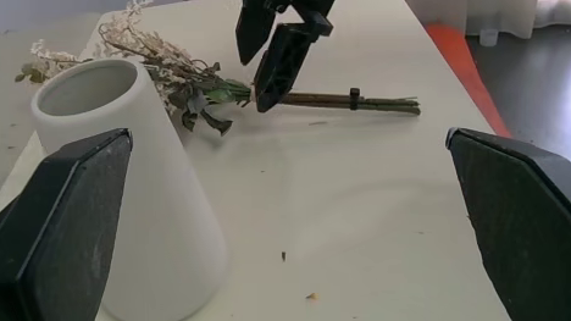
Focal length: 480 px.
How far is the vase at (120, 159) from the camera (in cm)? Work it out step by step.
Real span ≈ 15.0 cm
Endpoints: (84, 64), (181, 318)
Apparent span = √((181 − 84)² + (318 − 64)²) = 272 px
Distance from the camera = focal length × real span ÷ apparent span = 480 × 15.0 ÷ 272 = 26.5 cm
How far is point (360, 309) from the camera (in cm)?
25.7
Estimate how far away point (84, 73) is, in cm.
24.8
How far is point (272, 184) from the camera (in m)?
0.348
